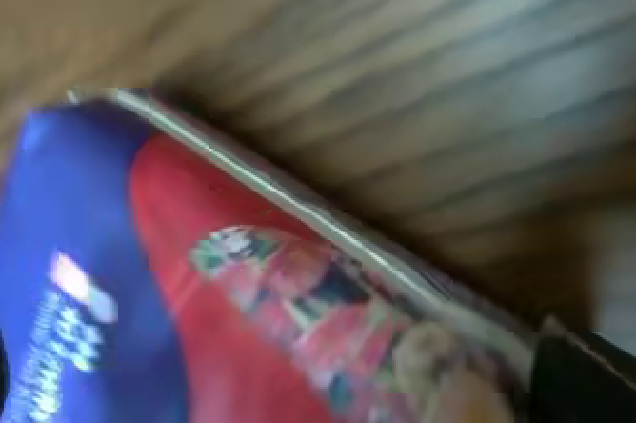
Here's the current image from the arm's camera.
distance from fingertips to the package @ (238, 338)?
0.8 cm
